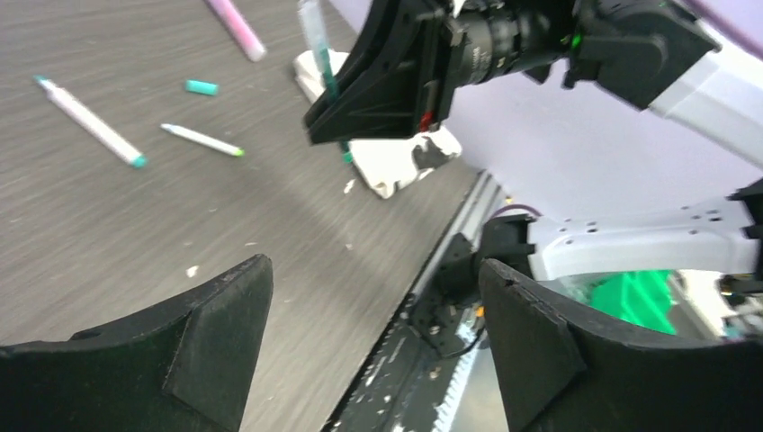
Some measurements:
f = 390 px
<question>Moving the teal-ended white pen at column 59, row 96 horizontally to reach the green-ended white pen at column 192, row 135: right or left?</question>
<answer>Right.</answer>
<question>Going by the image alone, is the teal-ended white pen at column 59, row 96 on the right or the left of the teal cap at column 200, row 87?</question>
<answer>Left.</answer>
<question>If the gripper moves 20 centimeters forward, will its fingertips overshoot the teal cap at column 200, row 87? Yes or no?</question>
<answer>No.</answer>
